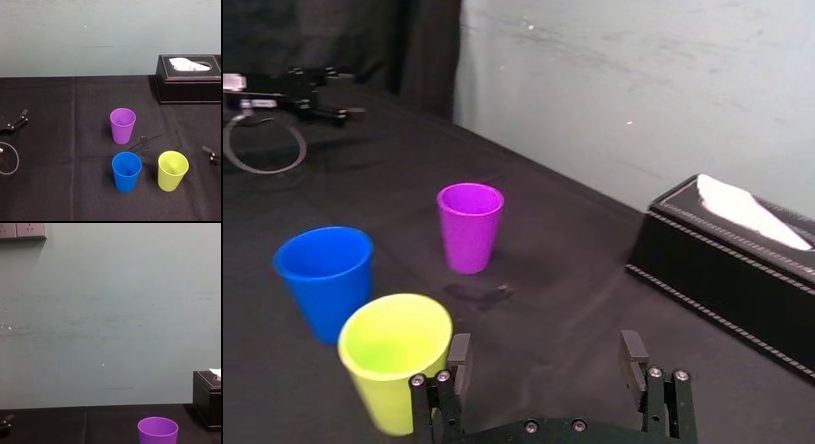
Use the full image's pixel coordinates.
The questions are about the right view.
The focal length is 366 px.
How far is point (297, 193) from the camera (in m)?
0.480
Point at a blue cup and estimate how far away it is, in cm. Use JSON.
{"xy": [325, 280], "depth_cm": 24.9}
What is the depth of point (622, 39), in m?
0.733
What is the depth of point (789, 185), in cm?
62.0
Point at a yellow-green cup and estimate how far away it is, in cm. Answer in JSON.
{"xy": [398, 358], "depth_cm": 25.9}
